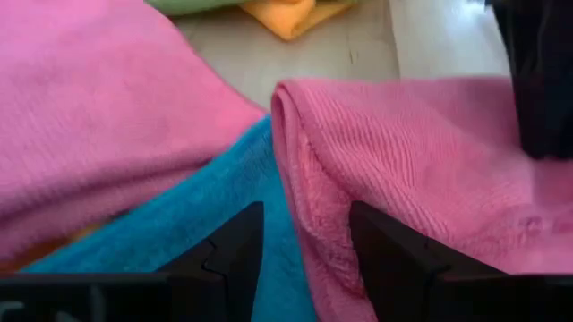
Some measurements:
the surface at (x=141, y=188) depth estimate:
9 centimetres.
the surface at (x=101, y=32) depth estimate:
12 centimetres.
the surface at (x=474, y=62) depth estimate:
20 centimetres.
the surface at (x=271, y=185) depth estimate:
12 centimetres.
